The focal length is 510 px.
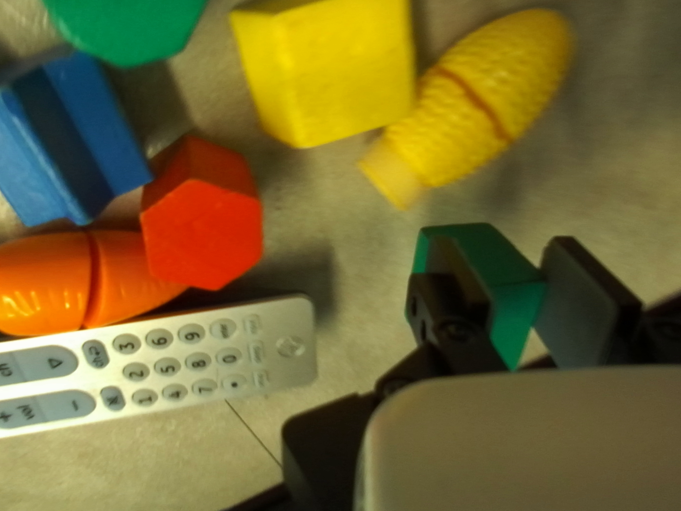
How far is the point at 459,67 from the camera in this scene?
6.16 inches

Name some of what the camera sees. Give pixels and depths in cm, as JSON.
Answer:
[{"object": "toy carrot", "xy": [36, 284], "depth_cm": 15.3}, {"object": "yellow block", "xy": [325, 72], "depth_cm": 14.6}]

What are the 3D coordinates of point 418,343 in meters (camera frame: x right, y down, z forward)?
(0.017, 0.020, 0.115)

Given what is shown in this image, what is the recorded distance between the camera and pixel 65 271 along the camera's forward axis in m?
0.154

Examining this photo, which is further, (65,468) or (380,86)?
(65,468)

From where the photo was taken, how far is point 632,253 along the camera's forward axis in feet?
0.892

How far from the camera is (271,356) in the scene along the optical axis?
0.202 m

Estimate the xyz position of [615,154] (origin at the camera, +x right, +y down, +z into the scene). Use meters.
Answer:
(0.120, -0.044, 0.233)

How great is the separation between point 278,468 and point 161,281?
97 mm

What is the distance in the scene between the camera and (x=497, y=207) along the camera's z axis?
0.230 meters

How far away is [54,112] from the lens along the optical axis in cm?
12.6

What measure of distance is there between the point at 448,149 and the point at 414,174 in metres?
0.014

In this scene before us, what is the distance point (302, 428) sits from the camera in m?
0.101

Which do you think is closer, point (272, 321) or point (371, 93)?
point (371, 93)

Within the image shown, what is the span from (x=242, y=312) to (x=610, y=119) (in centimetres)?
17.1

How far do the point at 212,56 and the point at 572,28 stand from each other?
0.131m

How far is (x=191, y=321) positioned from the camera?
7.23 inches

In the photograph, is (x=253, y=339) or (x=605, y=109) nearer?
(x=253, y=339)
